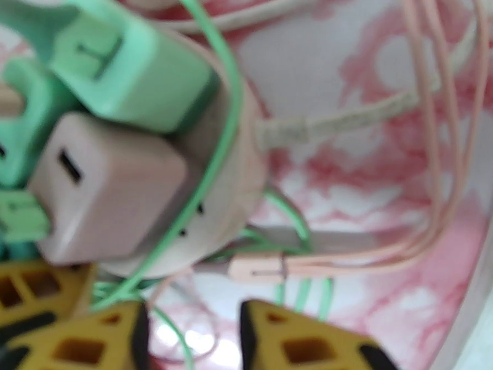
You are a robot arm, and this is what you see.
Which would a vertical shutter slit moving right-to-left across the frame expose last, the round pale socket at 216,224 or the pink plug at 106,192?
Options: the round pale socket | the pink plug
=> the pink plug
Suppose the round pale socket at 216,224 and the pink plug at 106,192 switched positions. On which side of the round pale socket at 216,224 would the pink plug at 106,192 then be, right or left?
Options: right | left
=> right
